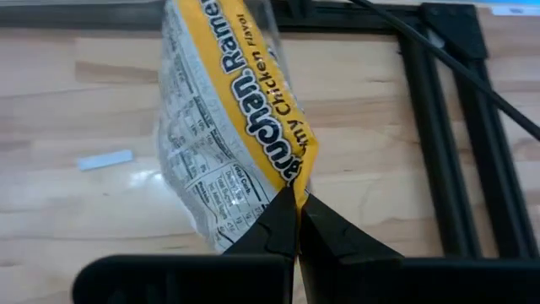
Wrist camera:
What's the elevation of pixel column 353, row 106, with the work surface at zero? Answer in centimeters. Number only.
0.0
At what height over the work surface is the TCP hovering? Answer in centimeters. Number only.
11.7
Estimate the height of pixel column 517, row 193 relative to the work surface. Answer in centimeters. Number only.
1.9
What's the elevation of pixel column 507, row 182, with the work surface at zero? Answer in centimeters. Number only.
1.6
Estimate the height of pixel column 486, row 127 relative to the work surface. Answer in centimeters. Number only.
1.7
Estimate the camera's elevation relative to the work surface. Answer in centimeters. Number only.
22.5
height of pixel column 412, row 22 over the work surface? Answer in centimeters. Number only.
1.7
